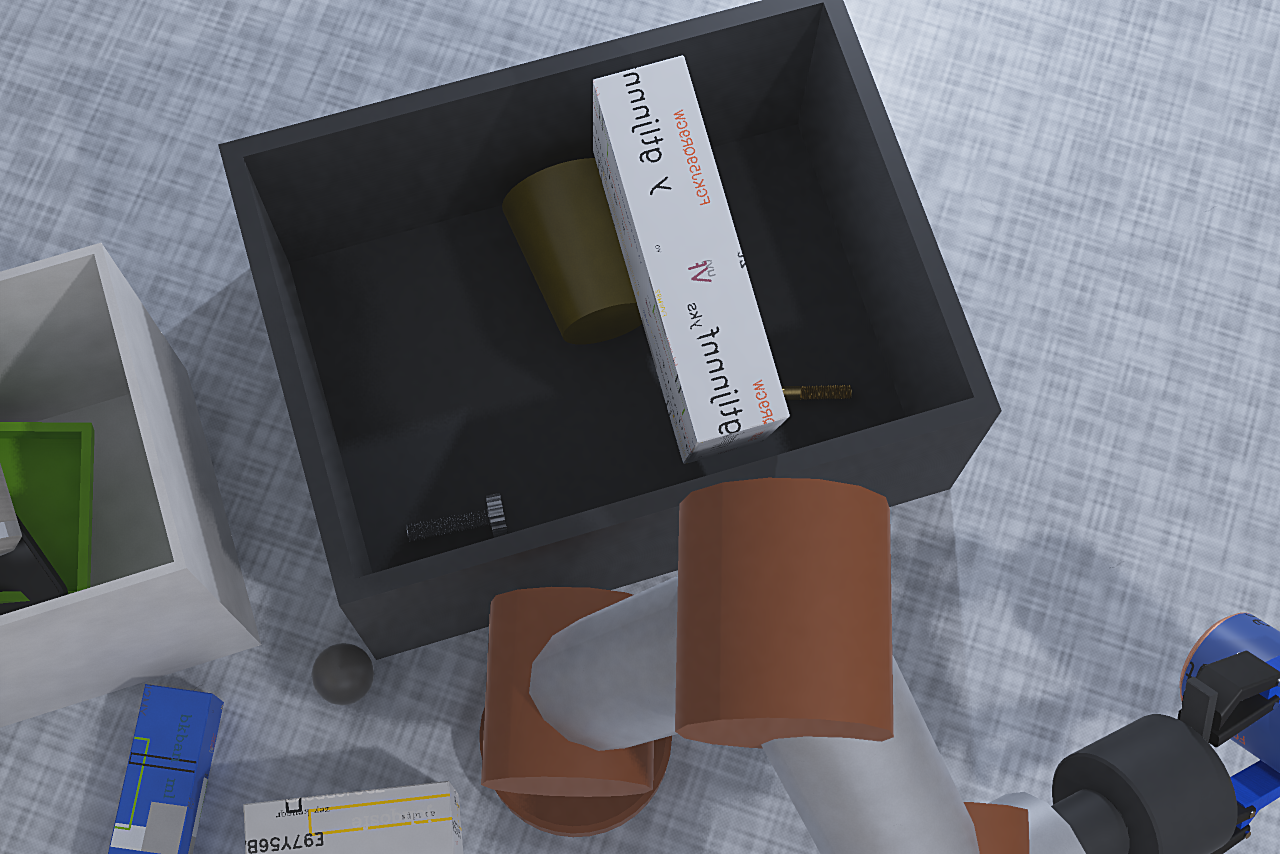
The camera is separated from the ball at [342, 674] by 1.145 m.
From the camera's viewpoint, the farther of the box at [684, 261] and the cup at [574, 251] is the cup.
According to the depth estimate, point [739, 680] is 0.737 m from the camera.
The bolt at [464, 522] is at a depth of 1.196 m.
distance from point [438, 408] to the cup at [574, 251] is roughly 0.147 m
